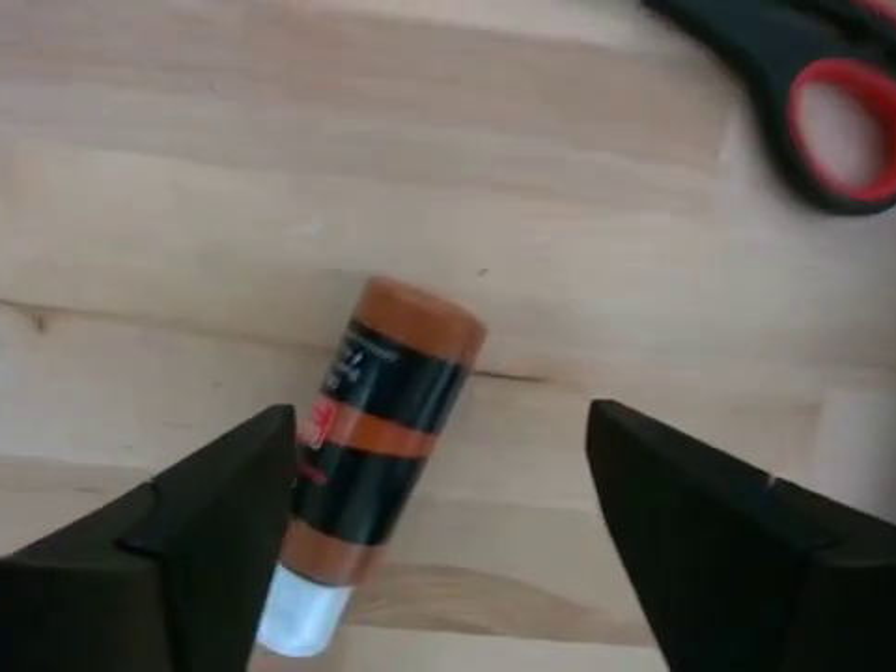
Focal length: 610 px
Question: Moving the black-and-red scissors at (876, 58) only sideways to close the gap with the brown paint bottle at (398, 372), does it go right or left?
Answer: Left

Question: A sideways reach starts at the black-and-red scissors at (876, 58) and ends at the brown paint bottle at (398, 372). Which image direction is that, right or left?
Answer: Left

Question: If the photo were read like a map with north at the top, which of the brown paint bottle at (398, 372) or the black-and-red scissors at (876, 58) would be further south?
Answer: The brown paint bottle

